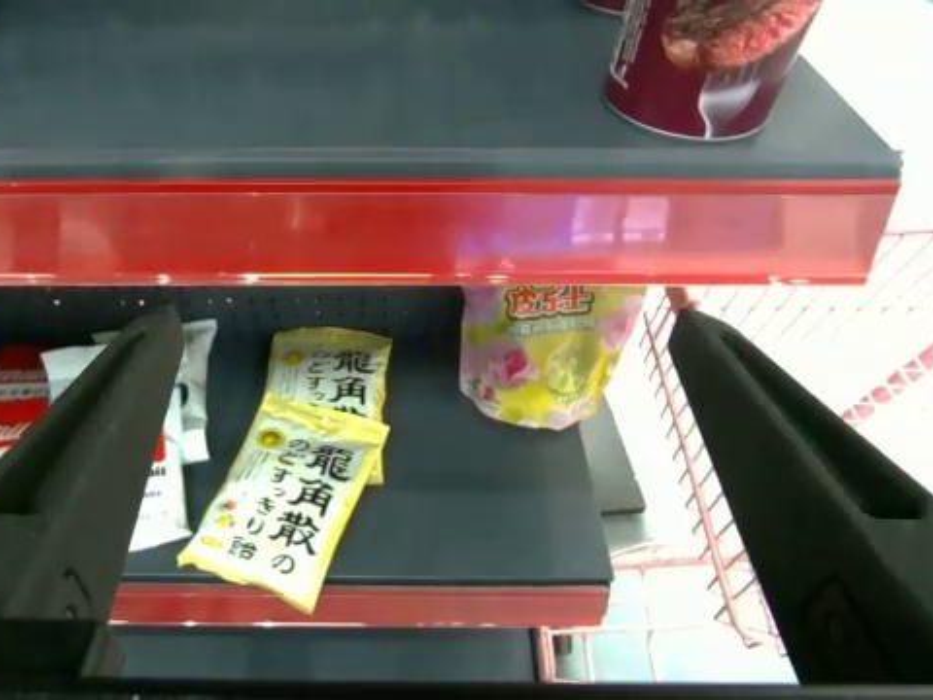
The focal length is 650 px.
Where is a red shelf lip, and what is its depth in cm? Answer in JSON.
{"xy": [337, 230], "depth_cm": 24.9}
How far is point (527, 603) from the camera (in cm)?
56.8
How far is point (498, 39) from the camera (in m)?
0.322
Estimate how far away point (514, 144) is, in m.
0.245
